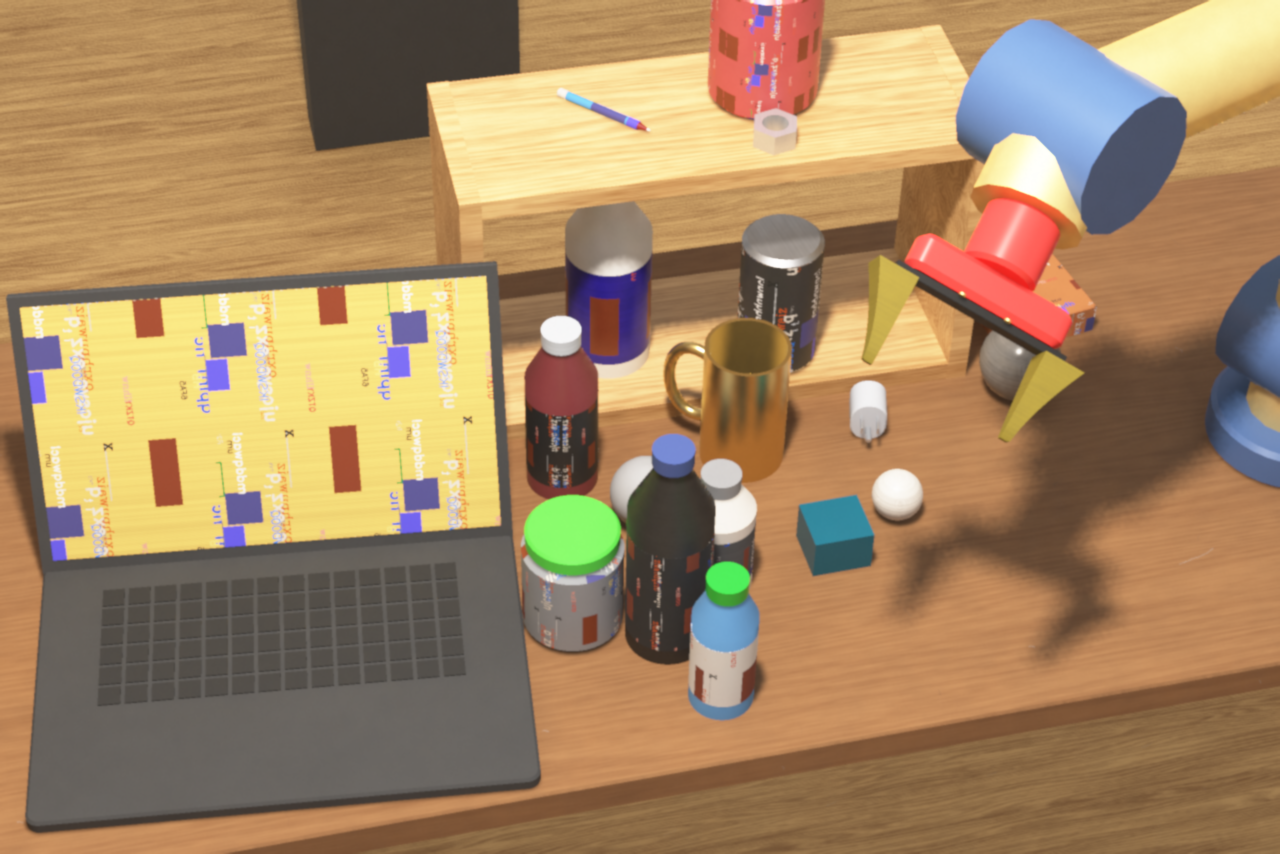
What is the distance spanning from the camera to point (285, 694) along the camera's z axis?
1706mm

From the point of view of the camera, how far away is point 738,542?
5.731 feet

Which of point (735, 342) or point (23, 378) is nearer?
point (23, 378)

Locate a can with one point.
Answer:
(783, 279)

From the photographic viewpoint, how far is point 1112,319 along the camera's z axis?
203.4cm

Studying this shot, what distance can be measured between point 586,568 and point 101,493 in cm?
37.5

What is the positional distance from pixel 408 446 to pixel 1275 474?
2.241 ft

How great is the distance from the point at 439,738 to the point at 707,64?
22.64 inches

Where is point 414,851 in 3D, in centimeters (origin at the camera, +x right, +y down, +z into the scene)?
(-25.2, 47.5, 265.9)

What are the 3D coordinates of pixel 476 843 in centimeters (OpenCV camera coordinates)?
(-18.4, 46.8, 266.8)

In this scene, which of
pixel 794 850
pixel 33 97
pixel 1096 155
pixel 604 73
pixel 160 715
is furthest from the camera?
pixel 33 97

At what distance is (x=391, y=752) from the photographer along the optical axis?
166.9 cm

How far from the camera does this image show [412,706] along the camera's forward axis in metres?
1.700

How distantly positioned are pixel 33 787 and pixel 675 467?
1.627 feet

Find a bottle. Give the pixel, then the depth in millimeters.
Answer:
(610, 284), 1875 millimeters

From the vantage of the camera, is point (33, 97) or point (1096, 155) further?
point (33, 97)

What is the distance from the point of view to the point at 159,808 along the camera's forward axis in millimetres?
1631

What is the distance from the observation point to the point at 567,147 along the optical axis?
1791 mm

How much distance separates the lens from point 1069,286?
6.633ft
